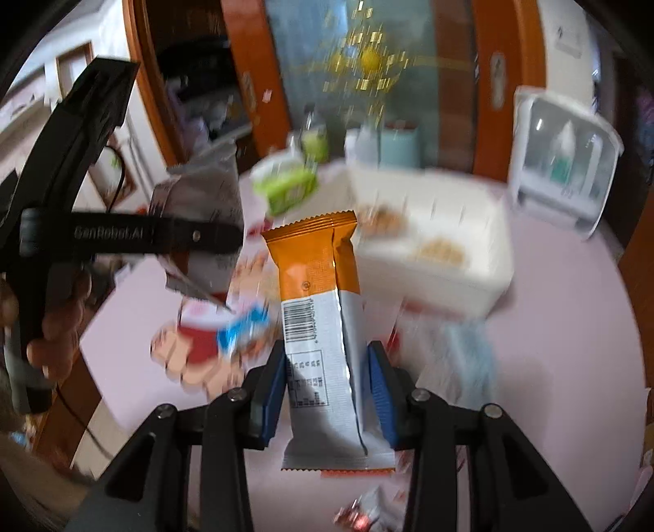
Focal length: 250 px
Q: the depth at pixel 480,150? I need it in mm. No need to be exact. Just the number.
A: 538
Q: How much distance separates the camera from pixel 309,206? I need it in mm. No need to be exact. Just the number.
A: 405
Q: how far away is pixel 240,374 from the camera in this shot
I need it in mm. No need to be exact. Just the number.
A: 302
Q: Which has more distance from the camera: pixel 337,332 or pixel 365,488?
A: pixel 365,488
